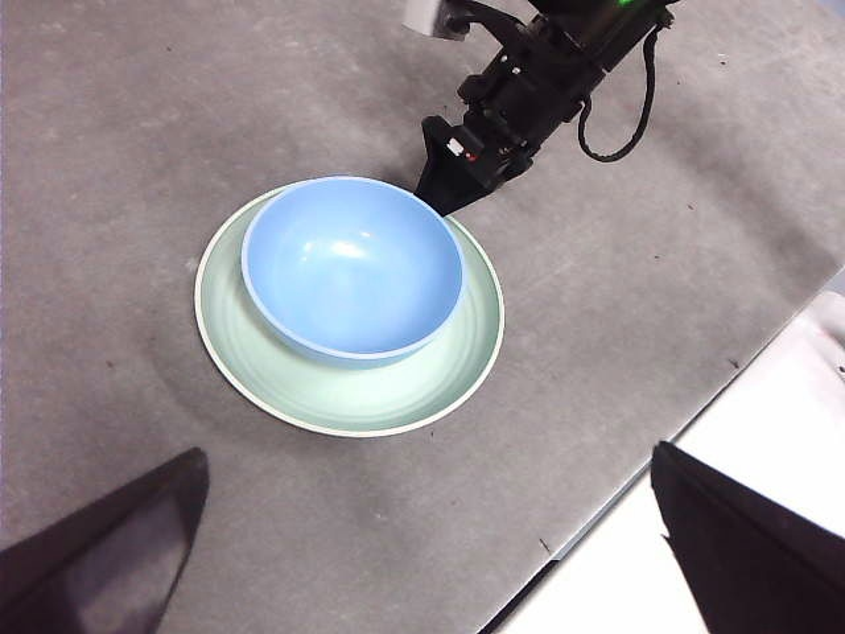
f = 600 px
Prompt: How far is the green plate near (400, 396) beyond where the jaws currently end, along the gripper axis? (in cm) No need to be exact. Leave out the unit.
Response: 24

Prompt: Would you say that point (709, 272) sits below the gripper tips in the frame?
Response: no

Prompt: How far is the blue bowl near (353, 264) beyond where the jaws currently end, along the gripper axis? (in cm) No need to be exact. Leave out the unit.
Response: 31

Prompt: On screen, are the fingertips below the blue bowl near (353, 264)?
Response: yes

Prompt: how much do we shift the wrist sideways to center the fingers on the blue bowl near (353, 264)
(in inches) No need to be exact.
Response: left by 2

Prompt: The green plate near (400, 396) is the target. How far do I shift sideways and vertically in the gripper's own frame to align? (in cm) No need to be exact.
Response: left by 2, down by 11

